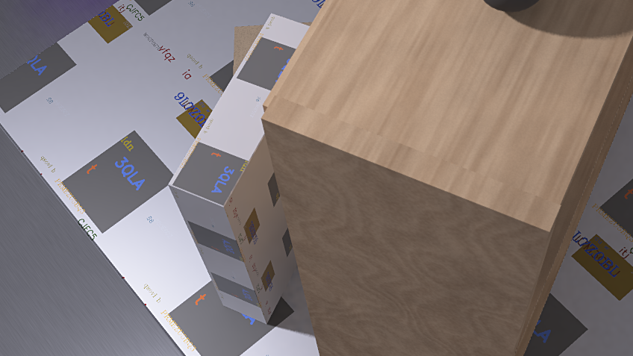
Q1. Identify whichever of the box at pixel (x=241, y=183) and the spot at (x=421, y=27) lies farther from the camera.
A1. the box at pixel (x=241, y=183)

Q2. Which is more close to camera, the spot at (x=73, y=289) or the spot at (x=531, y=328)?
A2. the spot at (x=531, y=328)

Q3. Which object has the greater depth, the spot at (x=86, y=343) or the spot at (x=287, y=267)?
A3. the spot at (x=86, y=343)

